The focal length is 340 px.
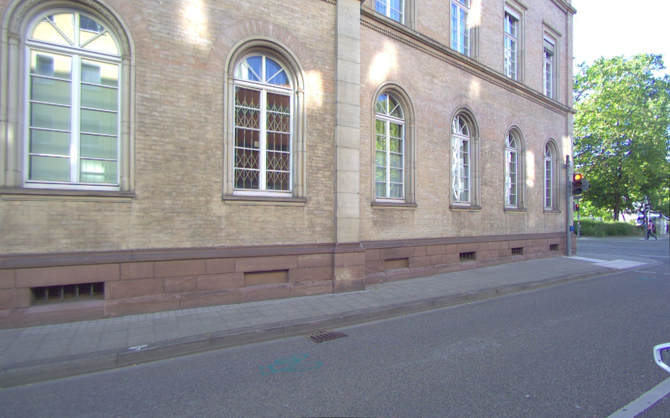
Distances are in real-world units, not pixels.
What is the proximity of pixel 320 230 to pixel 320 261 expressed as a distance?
59 centimetres

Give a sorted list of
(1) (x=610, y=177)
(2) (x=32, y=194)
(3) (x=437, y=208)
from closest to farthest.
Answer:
1. (2) (x=32, y=194)
2. (3) (x=437, y=208)
3. (1) (x=610, y=177)

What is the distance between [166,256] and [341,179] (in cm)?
340

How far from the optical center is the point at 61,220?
4913 millimetres

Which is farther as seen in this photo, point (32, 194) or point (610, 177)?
point (610, 177)

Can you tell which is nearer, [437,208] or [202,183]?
[202,183]

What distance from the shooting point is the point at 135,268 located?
5.26 metres

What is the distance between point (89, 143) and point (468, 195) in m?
9.58

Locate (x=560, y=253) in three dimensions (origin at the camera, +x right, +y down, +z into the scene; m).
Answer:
(9.01, 1.61, 13.90)

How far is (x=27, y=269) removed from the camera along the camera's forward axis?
464cm

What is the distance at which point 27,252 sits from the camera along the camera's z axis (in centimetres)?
467

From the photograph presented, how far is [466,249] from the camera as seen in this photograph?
1038 centimetres

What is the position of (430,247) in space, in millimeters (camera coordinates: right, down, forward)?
(2447, 906, 9065)

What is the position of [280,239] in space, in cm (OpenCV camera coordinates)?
(-107, 50, 643)

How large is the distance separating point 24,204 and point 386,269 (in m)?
6.54

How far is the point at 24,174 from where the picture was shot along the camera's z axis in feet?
16.0

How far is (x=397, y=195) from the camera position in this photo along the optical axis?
8.72 meters

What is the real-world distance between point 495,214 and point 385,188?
194 inches

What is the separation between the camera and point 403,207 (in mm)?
8561

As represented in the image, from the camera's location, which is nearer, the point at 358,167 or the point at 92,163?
the point at 92,163

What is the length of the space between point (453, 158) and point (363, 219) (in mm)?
4298

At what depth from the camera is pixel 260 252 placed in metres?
6.17

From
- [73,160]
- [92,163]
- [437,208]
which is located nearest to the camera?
[73,160]
